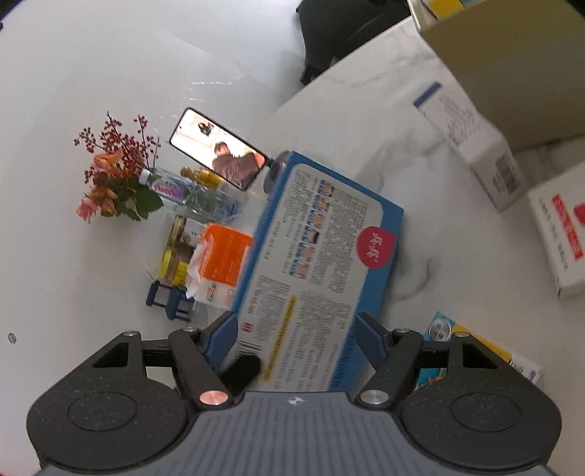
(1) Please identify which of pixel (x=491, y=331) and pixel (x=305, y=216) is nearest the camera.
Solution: Looks like pixel (x=491, y=331).
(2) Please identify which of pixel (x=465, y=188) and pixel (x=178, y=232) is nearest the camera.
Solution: Looks like pixel (x=465, y=188).
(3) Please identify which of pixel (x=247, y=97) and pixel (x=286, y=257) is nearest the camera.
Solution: Looks like pixel (x=286, y=257).
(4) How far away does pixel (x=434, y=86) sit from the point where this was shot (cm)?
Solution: Maybe 14.7 cm.
